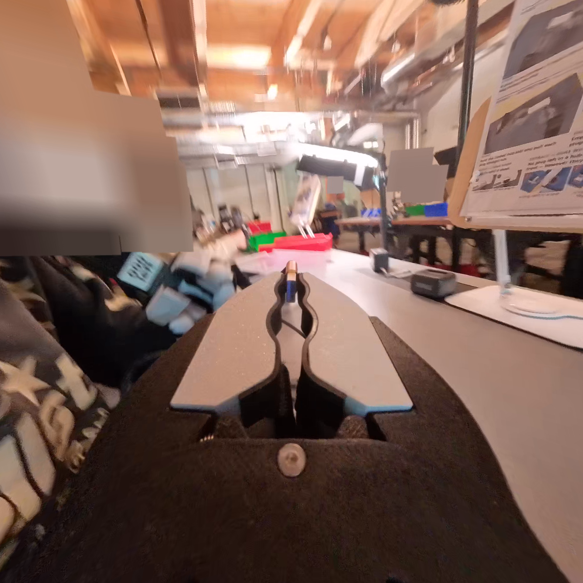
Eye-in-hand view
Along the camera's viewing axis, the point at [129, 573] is 0.04 metres out.
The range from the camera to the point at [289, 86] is 4.61 metres.
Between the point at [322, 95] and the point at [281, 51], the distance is 1.55 metres.
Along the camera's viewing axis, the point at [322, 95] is 4.91 metres out.
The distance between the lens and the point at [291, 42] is 3.28 metres.
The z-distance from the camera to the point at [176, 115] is 3.84 metres.
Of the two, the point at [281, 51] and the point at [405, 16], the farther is the point at [281, 51].
